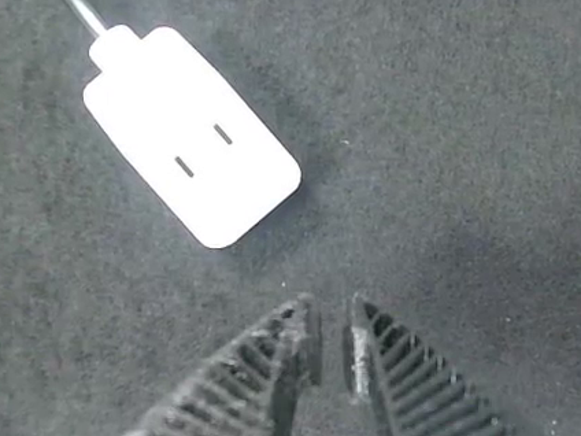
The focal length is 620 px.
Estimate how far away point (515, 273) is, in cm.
17.9
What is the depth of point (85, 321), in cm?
16.7
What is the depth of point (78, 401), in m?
0.167
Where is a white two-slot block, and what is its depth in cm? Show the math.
Location: (192, 133)
Opposite edges: (86, 109), (175, 30)
Apparent size = sqrt((175 - 86)^2 + (109 - 30)^2) = 119 px
True size ≈ 2.9 cm
Distance = focal length * true size / apparent size = 620 * 2.9 / 119 = 15.1 cm
